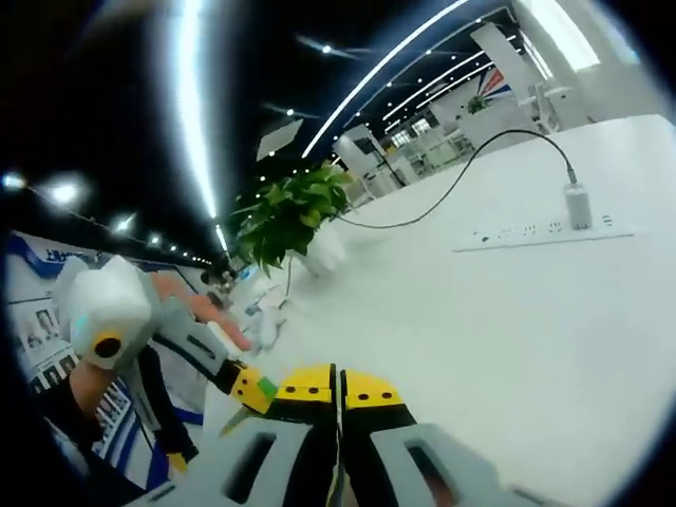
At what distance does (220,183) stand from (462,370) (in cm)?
491.9

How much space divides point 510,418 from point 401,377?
0.123m

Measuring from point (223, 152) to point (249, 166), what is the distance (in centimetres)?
103.4

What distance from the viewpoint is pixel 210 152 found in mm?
2806

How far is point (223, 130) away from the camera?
2563mm

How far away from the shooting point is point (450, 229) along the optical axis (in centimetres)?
40.1

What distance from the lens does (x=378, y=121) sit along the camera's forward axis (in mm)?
5389

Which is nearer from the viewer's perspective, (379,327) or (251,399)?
(251,399)

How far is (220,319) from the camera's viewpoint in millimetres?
165

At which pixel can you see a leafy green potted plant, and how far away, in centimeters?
(290, 217), 54.7 centimeters

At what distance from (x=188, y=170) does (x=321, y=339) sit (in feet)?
12.559

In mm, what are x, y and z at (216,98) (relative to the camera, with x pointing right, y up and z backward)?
(-1688, 2056, -1869)

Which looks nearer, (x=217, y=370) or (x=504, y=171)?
(x=217, y=370)

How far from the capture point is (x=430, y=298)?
282 millimetres

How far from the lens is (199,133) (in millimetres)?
2054

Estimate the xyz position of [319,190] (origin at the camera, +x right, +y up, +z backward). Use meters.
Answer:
(-0.075, 0.176, -0.532)

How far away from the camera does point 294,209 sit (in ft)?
1.765

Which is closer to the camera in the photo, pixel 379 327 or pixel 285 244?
pixel 379 327

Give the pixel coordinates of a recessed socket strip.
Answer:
(544,231)

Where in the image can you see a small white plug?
(577, 205)
